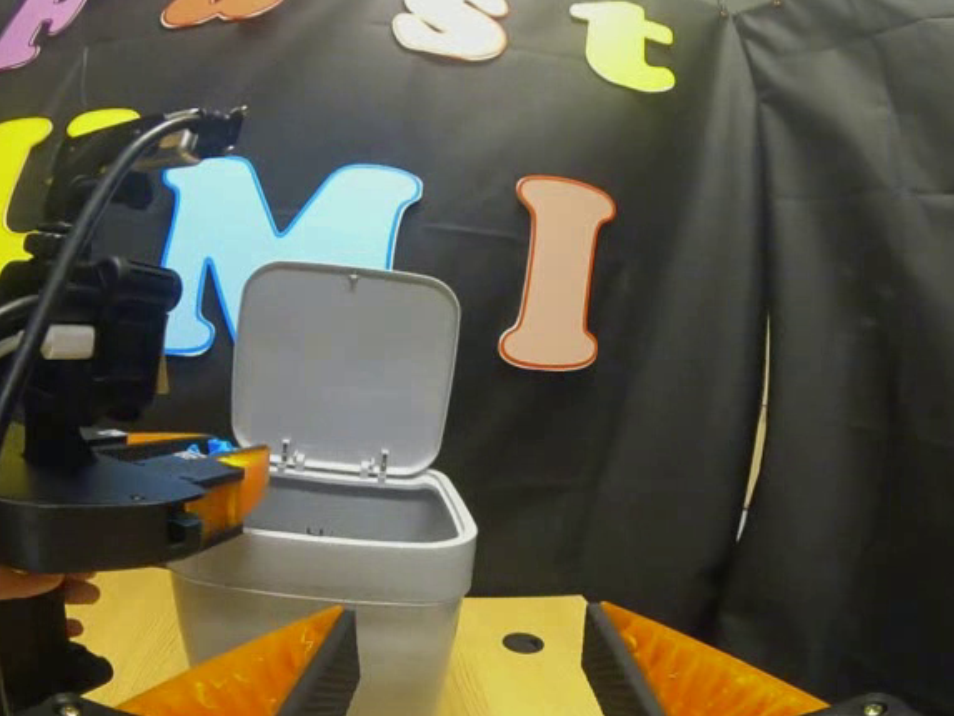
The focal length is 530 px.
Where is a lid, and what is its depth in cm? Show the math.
Position in the image: (342, 328)
Edge pixels: (233, 356), (451, 380)
Apparent size = √((451 - 233)² + (380 - 356)²) = 219 px
True size ≈ 19.9 cm
Distance from the camera = focal length · true size / apparent size = 530 · 19.9 / 219 = 48.2 cm
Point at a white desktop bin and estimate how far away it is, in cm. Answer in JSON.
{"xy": [335, 428], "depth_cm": 47.2}
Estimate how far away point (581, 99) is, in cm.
71.0
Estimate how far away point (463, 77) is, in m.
0.667
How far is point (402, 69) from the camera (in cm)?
64.6
